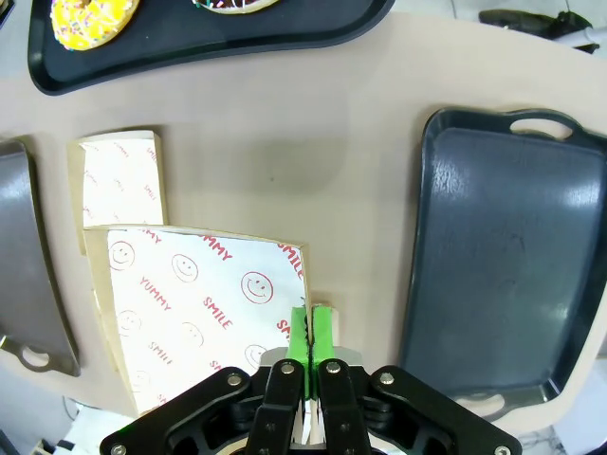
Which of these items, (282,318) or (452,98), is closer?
(282,318)

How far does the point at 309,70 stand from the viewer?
30.9cm

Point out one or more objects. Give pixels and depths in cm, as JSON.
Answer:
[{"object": "yellow donut", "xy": [90, 17], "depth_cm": 26.7}, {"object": "box", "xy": [191, 295], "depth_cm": 16.1}]

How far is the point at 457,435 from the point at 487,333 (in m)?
0.373

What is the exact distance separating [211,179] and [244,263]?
0.736 feet

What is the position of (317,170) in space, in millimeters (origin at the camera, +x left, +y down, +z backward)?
(-9, -65, -339)

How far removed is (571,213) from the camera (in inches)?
12.92

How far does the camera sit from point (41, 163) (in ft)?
1.192

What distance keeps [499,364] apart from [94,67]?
642 millimetres

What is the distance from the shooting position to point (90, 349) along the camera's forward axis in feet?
1.495

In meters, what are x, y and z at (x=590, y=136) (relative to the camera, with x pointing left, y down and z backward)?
(-0.318, -0.112, -0.283)

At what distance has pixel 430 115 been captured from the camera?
0.309m

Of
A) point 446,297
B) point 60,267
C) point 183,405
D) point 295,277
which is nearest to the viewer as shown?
point 183,405

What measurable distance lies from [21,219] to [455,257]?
59.7cm

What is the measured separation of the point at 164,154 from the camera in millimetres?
348

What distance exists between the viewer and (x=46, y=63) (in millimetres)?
317

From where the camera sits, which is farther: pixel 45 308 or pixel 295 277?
pixel 45 308

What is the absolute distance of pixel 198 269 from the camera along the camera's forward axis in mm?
158
